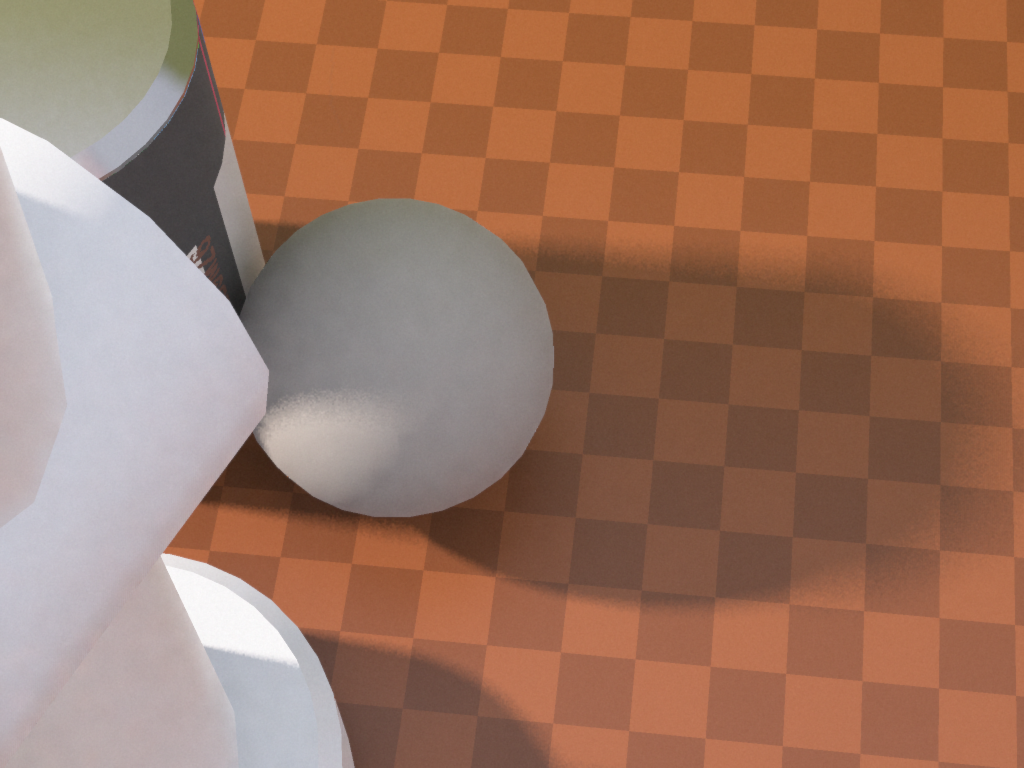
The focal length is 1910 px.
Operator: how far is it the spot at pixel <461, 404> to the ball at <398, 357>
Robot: about 0.016m
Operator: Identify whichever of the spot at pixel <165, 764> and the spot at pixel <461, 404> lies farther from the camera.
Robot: the spot at pixel <461, 404>
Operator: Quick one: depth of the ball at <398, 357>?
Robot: about 0.366m
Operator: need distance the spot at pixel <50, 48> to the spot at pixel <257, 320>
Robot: about 0.068m
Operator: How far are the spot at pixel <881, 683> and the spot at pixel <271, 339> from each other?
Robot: about 0.144m
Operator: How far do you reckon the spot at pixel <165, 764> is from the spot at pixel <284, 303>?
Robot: about 0.101m
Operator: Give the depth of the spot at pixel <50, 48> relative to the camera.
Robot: about 0.345m
